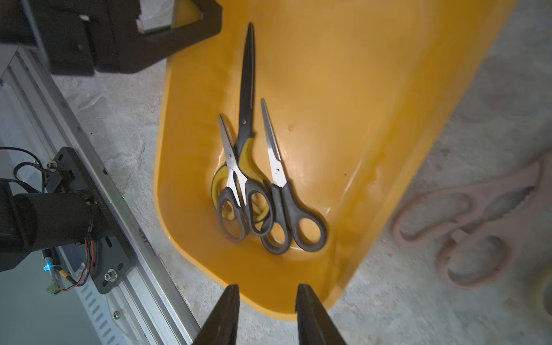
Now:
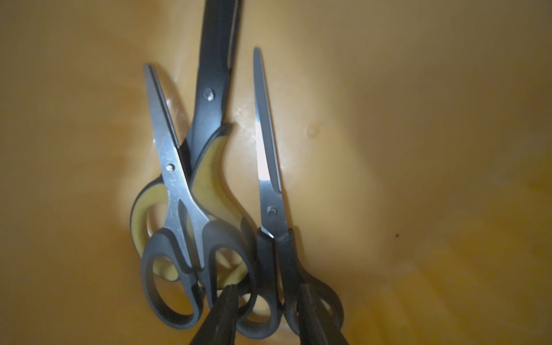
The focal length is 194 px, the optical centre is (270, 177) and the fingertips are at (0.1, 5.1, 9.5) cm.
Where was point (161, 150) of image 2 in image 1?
[225, 149]
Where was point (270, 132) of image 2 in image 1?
[273, 129]
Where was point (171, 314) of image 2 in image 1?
[231, 238]
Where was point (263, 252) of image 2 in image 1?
[277, 195]
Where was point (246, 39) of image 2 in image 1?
[257, 96]
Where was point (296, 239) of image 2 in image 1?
[291, 186]
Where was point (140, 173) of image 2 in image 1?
[215, 165]
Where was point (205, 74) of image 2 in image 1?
[242, 113]
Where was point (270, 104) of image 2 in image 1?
[271, 116]
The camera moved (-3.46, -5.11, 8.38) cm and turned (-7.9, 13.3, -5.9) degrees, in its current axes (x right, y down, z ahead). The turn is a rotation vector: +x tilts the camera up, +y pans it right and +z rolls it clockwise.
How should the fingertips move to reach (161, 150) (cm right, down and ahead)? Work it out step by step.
Match in image 1: (225, 149)
Lens distortion: small
Without the rotation = (225, 149) rotated by (7.9, -13.3, 5.9) degrees = (177, 110)
Disparity in y = 110 - 150 = -40 px
Pixels from centre = 110 - 177 = -67 px
Depth = (focal length × move down - pixels from centre × move ahead) / disparity = (194 × (-5.11) - (-67) × 8.38) / (-40) = (-991.34 - (-561.46)) / (-40) = -429.88 / (-40) = 10.7 cm
Right of the camera = (x - centre x) × depth / focal length = (161 - 270) × 10.7 / 194 = -6.0 cm
Down from the camera = (y - centre y) × depth / focal length = (150 - 177) × 10.7 / 194 = -1.5 cm
Offset = (right, down, depth) - fingertips = (-6.0, -1.5, 10.7) - (0.1, 5.1, 9.5) = (-6.1, -6.6, 1.2) cm
Would closing now pinch that exact spot? no
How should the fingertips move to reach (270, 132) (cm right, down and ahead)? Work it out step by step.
Match in image 1: (273, 129)
Lens distortion: small
Without the rotation = (273, 129) rotated by (7.9, -13.3, 5.9) degrees = (233, 96)
Disparity in x = 233 - 270 = -37 px
Pixels from centre = 233 - 270 = -37 px
Depth = (focal length × move right - pixels from centre × move ahead) / disparity = (194 × (-3.46) - (-37) × 8.38) / (-37) = (-671.24 - (-310.06)) / (-37) = -361.18 / (-37) = 9.8 cm
Right of the camera ≈ 0.0 cm
Down from the camera ≈ -2.1 cm
Offset = (right, down, depth) - fingertips = (0.0, -2.1, 9.8) - (0.1, 5.1, 9.5) = (-0.1, -7.2, 0.3) cm
Would closing now pinch that exact spot? no
